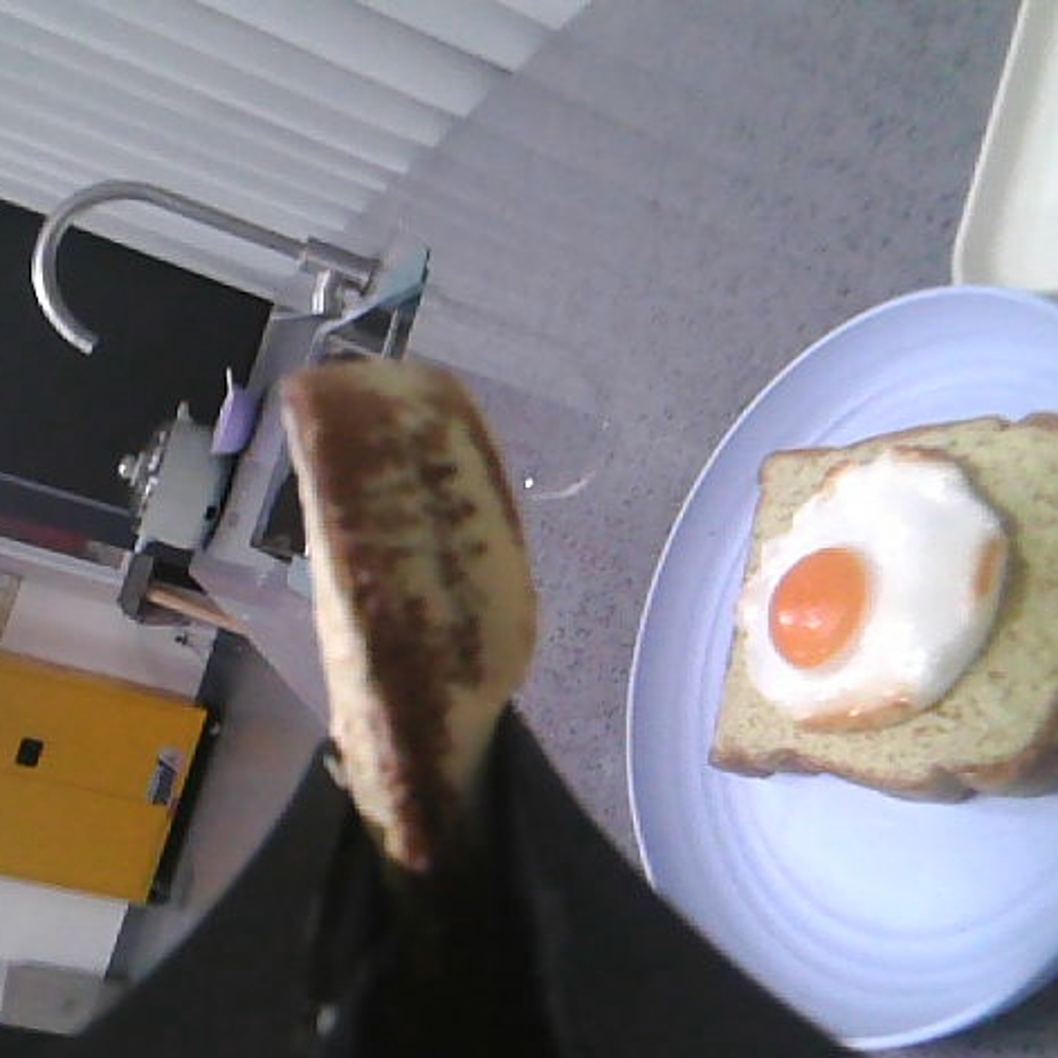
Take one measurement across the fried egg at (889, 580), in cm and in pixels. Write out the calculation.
Real span ≈ 8.4 cm
Opposite edges: (776, 705), (973, 488)
Span in the image = √((973 − 776)² + (705 − 488)²) = 293 px
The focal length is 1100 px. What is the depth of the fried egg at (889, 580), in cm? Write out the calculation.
Distance from the camera = focal length × real span / span in the image = 1100 × 8.4 / 293 = 31.5 cm
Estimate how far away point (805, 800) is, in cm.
35.5
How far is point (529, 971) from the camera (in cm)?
7.9
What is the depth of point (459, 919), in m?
0.09
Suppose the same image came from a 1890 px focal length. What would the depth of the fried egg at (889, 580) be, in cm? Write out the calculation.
Distance from the camera = focal length × real span / span in the image = 1890 × 8.4 / 293 = 54.2 cm
